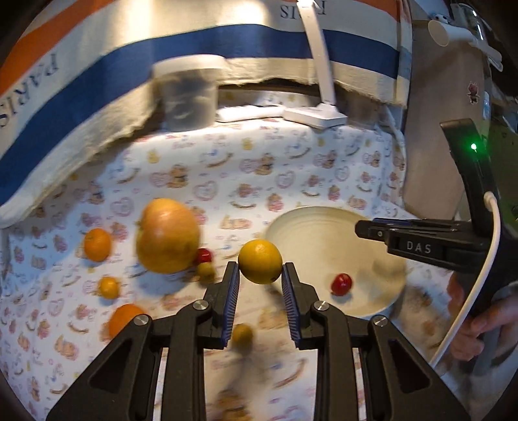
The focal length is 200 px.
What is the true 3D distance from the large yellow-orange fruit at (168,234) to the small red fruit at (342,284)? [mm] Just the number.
189
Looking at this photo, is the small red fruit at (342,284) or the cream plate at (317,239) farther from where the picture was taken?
cream plate
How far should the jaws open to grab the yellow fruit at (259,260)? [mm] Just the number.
27
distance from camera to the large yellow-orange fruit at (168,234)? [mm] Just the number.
181
